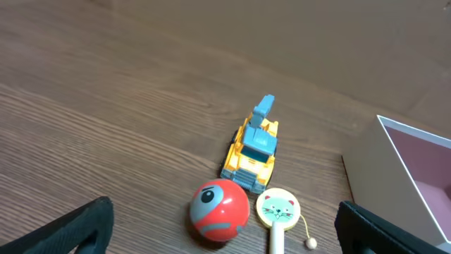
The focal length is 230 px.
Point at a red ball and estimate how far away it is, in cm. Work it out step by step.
Pixel: (220, 210)
Endpoints: (199, 230), (241, 188)
Size in the image = sqrt((241 - 199)^2 + (230 - 188)^2) = 59 px
Physical size ≈ 5.5 cm
Distance from the camera = focal length * physical size / size in the image = 230 * 5.5 / 59 = 21.4 cm
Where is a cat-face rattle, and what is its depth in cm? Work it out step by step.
Pixel: (277, 207)
Endpoints: (266, 227), (301, 215)
Size in the image = sqrt((301 - 266)^2 + (227 - 215)^2) = 37 px
Physical size ≈ 4.3 cm
Distance from the camera = focal length * physical size / size in the image = 230 * 4.3 / 37 = 26.7 cm
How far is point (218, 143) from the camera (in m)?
0.340
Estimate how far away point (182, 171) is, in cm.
28.7
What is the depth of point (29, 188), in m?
0.225
